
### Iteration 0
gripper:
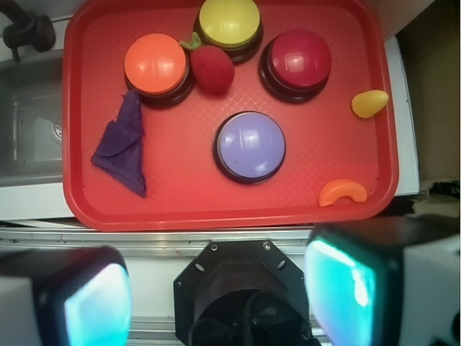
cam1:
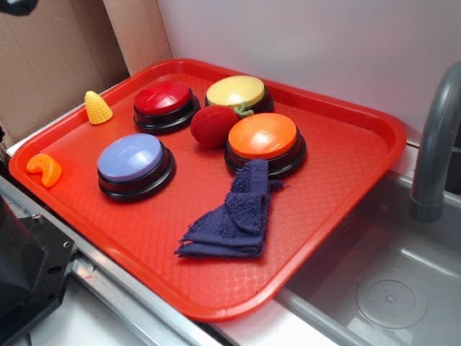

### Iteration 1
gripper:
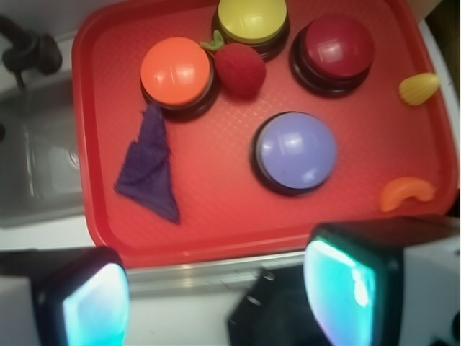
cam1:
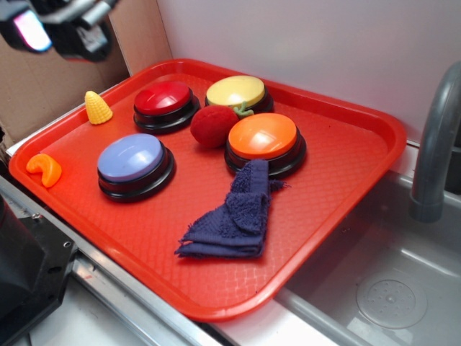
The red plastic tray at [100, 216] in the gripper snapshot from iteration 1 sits 25.3 cm from the camera.
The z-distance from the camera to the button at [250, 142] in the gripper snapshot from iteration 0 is 25.9 cm.
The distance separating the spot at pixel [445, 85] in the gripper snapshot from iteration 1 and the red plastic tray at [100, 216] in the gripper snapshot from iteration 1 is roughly 43.9 cm.
